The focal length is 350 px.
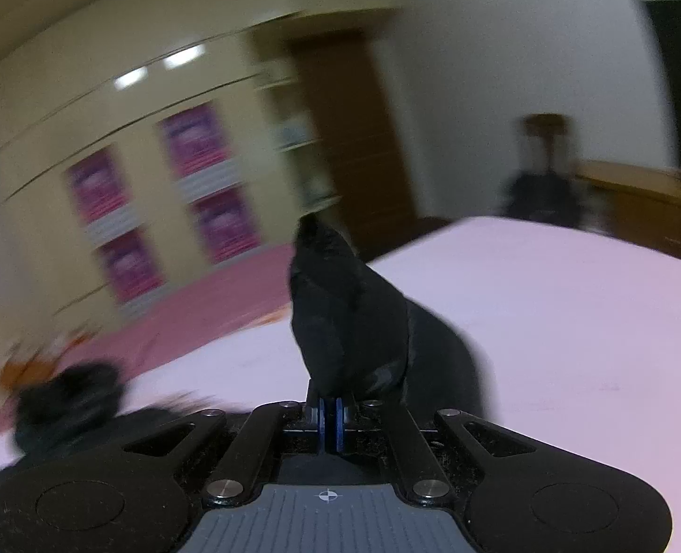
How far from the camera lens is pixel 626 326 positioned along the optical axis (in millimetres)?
320

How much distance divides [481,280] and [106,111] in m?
2.532

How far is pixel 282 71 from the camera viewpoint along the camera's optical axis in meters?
2.629

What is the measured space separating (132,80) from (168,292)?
158.5 centimetres

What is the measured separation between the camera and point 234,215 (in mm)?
2390

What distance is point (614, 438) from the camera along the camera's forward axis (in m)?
0.213

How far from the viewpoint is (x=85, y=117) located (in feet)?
5.827

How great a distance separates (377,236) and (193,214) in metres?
1.757

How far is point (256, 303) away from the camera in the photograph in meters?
1.422

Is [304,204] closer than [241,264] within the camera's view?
No

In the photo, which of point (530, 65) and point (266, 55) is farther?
point (266, 55)

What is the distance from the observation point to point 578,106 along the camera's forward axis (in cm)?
144.8

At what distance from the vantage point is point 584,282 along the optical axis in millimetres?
427

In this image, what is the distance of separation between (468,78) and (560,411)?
8.388 ft

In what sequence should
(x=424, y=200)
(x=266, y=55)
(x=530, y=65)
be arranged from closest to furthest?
(x=530, y=65), (x=266, y=55), (x=424, y=200)

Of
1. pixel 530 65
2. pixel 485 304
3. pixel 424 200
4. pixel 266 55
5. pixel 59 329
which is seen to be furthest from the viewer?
pixel 424 200

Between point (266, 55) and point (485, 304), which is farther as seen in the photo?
point (266, 55)

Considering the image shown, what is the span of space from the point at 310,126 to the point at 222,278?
1693mm

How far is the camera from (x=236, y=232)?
242.6 centimetres

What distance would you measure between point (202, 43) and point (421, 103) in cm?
188.0

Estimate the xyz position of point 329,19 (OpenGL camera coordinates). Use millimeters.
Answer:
(-67, 2124, -2322)

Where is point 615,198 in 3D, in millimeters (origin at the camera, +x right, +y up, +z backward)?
(1202, 372, -1164)

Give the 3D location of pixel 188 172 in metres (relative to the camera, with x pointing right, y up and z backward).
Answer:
(-1.041, 0.733, -2.193)
